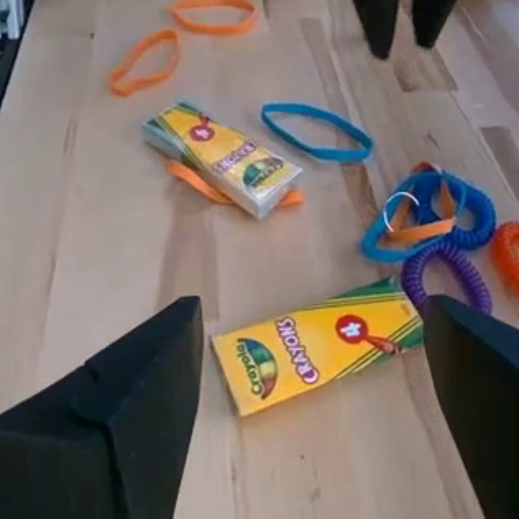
Any idea how wide the crayon box is (centimeters)? Digits only.
3.4
Along whichever side is longest, how long is the crayon box (centimeters)? Digits only.
9.5
Please tell me the depth of the crayon box as seen from the camera. I need it in centimeters. Digits only.
23.8
